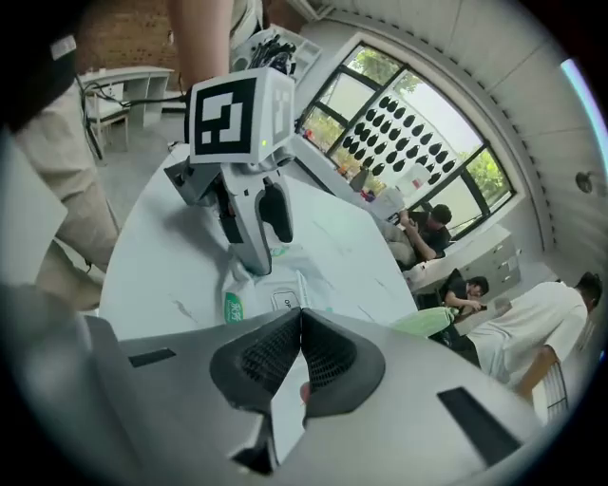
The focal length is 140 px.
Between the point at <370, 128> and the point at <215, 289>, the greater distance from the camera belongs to the point at <370, 128>.
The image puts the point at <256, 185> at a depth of 5.5 inches.
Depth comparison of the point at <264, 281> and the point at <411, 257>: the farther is the point at <411, 257>.
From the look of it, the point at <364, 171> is 78.3 inches from the camera.
